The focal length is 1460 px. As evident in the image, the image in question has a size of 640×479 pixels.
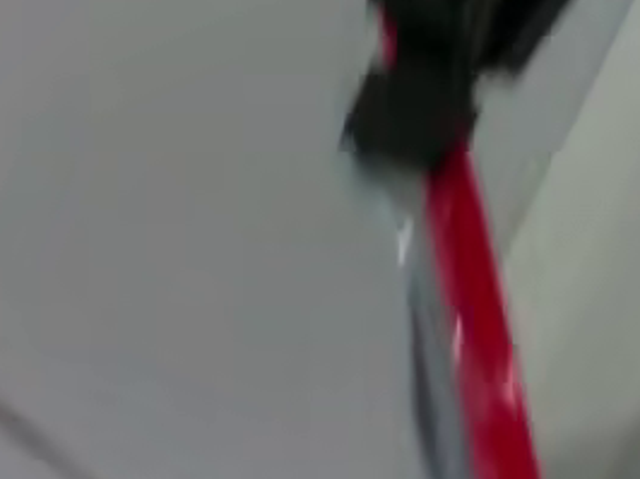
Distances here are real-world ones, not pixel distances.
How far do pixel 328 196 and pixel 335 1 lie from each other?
8.2 centimetres

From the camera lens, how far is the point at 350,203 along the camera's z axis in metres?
0.553

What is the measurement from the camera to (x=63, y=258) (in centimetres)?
48.2

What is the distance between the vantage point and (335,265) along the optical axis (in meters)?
0.542

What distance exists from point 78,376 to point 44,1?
131 millimetres

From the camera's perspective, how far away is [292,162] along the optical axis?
0.543 m

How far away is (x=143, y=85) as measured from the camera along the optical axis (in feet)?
1.692

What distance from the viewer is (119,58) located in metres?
0.514

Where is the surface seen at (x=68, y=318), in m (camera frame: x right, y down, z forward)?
(-0.083, 0.026, 0.477)

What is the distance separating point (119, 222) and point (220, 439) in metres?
0.082

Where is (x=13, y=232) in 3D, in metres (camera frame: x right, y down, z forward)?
(-0.100, -0.002, 0.474)

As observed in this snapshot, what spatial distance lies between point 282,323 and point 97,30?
123 millimetres

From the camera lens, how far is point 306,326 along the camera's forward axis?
528 millimetres

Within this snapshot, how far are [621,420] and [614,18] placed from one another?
26.2 cm

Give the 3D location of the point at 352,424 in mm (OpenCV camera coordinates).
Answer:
(12, 67, 528)

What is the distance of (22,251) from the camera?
47.5 centimetres

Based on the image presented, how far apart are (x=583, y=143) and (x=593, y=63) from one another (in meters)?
0.050

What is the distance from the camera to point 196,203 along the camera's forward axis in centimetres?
51.5
